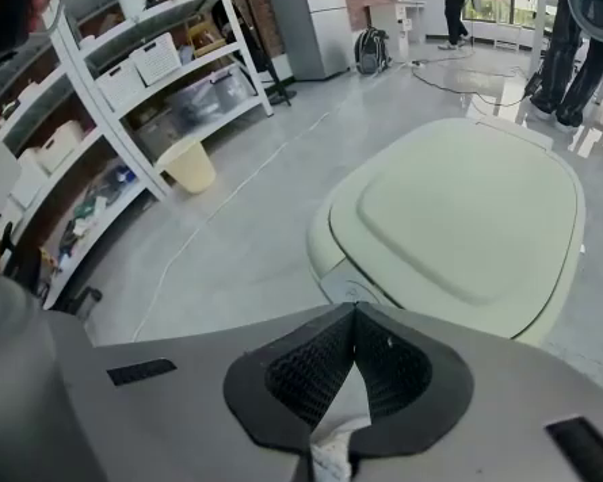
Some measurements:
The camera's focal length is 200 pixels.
Is point x=221, y=259 less than 50cm from the camera? Answer yes or no.
No.

Say how far point x=194, y=213 is from point x=371, y=125. Give it in centimeters. Leave out the unit.
105.1

Say the depth of point x=184, y=171. Give it in centimeters. Leave out the unit.
101.3

Taking 50cm as the threshold, is point x=194, y=213 beyond it from the camera? Answer yes or no.
Yes.

